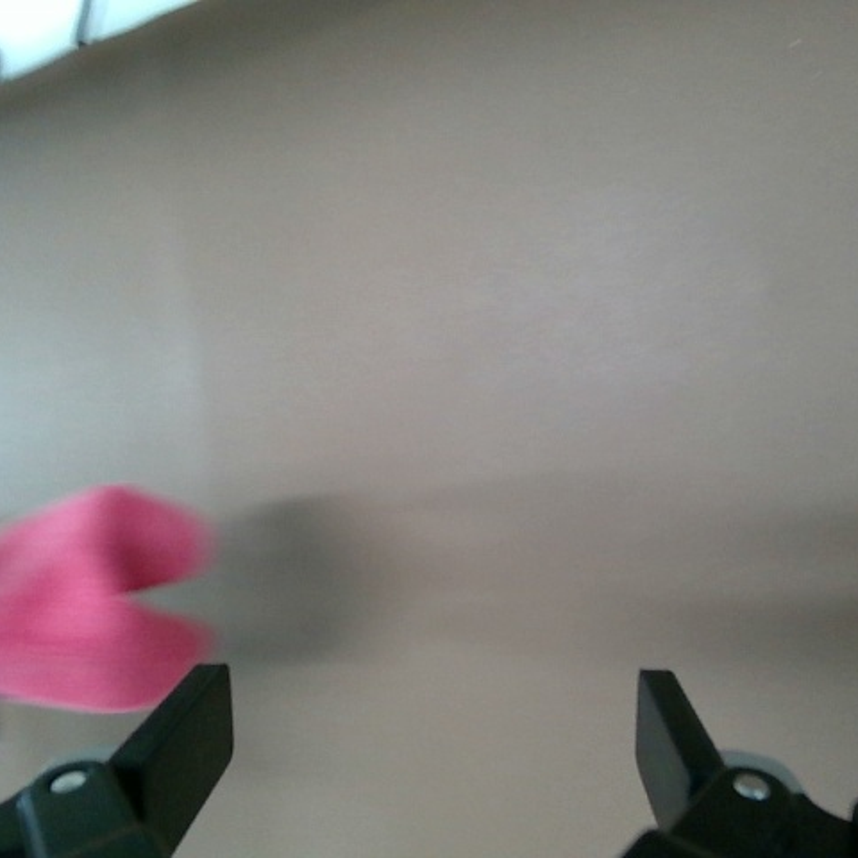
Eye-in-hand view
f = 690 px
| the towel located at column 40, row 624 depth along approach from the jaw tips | 21.2cm |
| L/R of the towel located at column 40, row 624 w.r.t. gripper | left |
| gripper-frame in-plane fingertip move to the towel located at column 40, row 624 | left: 23.5cm, then down: 7.2cm |
